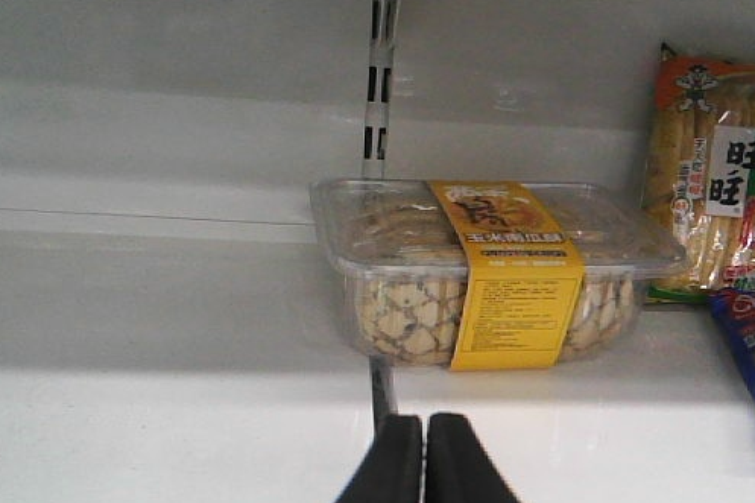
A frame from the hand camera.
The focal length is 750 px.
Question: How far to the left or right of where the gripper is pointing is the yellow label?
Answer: Right: 6.3 centimeters

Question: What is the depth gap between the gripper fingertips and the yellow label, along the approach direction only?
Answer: 33.5 centimeters

